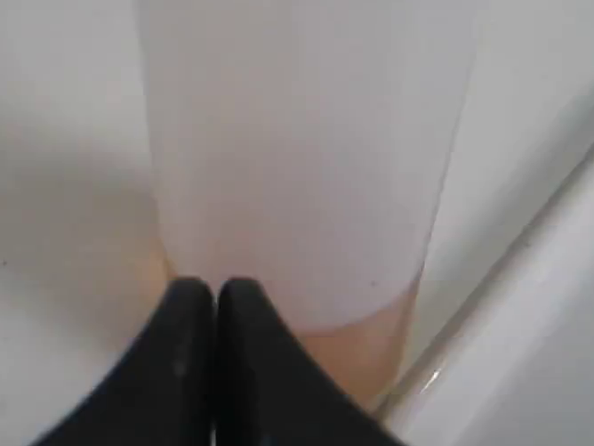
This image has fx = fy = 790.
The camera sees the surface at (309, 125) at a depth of 146 mm.
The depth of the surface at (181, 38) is 140 mm.
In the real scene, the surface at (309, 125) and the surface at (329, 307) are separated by 55 mm, point to point.
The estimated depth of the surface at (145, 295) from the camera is 253 mm.
